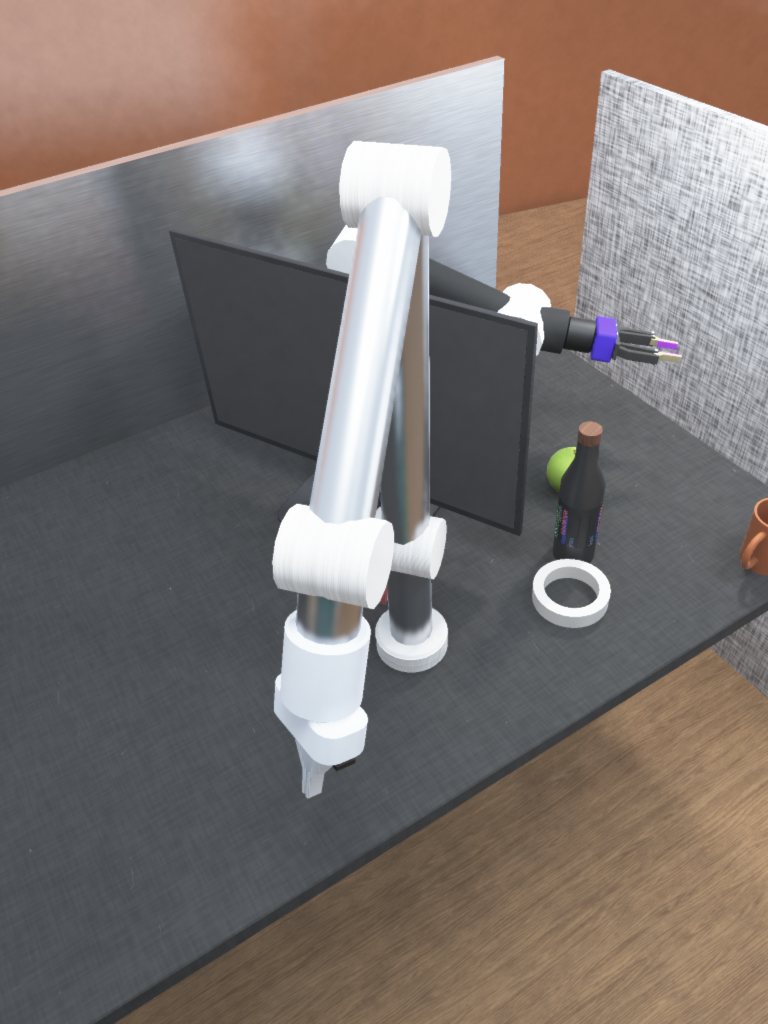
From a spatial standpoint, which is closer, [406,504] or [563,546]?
[406,504]

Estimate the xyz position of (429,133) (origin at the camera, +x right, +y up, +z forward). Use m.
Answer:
(0.079, 0.653, 1.497)

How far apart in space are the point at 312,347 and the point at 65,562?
508mm

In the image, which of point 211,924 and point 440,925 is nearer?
point 211,924

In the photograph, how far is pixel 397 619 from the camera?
1096 millimetres

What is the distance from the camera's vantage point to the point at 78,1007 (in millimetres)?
868

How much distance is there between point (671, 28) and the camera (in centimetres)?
345.6

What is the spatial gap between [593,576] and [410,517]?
36.4 centimetres

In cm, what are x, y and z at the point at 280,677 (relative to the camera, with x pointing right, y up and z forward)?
(-9.5, -15.2, 79.8)

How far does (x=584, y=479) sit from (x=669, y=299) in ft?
2.499

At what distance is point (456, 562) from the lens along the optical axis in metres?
1.271

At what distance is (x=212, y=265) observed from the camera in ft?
3.875

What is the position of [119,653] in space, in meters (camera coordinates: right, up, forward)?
(-0.361, -0.193, 1.186)

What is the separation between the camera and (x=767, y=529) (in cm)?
117.0

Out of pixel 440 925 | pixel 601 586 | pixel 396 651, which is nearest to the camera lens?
pixel 396 651

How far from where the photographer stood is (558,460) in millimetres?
1324

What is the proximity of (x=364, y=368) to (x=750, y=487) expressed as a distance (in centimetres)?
87.6

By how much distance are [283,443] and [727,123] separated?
918 millimetres

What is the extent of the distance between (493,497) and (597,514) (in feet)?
0.481

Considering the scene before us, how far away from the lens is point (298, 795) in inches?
40.16

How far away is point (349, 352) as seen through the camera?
71.1cm

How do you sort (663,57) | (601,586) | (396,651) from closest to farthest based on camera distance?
(396,651) < (601,586) < (663,57)

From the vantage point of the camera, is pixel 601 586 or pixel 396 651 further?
pixel 601 586
